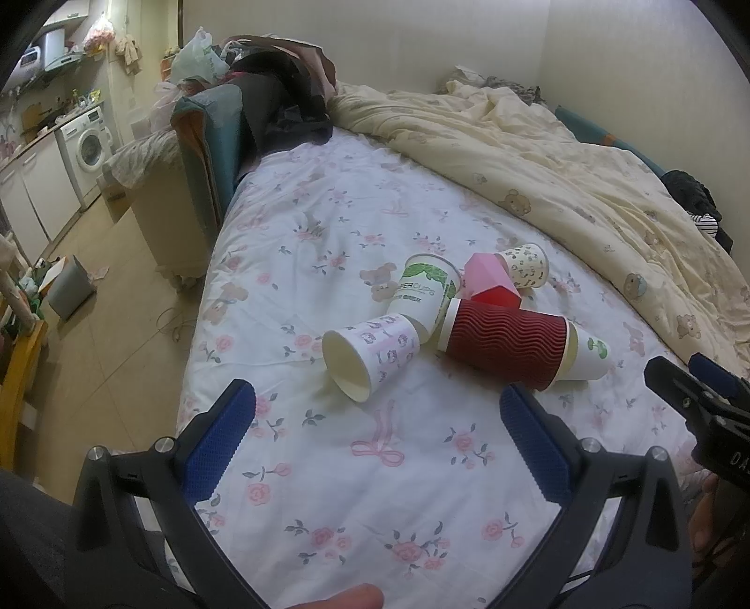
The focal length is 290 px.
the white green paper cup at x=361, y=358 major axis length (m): 0.089
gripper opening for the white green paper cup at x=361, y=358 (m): 0.057
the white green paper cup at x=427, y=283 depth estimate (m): 0.294
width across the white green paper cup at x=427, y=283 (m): 0.057
